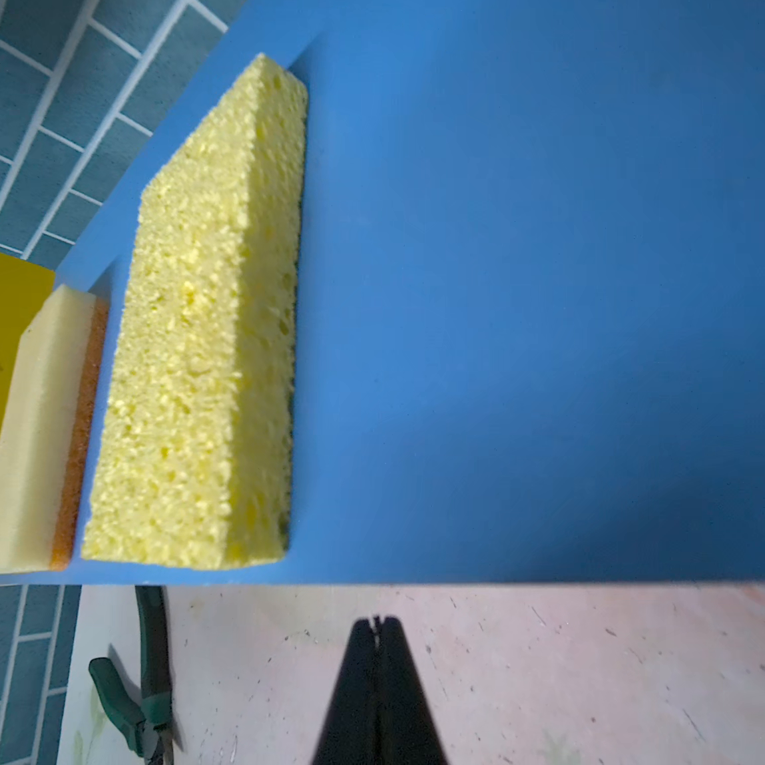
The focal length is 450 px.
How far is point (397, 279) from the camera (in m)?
0.090
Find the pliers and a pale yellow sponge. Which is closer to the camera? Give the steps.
Pliers: pixel (132, 716), depth ≈ 38.2 cm
Pale yellow sponge: pixel (190, 497), depth ≈ 9.7 cm
Depths: 9.7 < 38.2
Closer: pale yellow sponge
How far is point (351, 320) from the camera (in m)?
0.097
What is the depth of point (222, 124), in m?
0.127
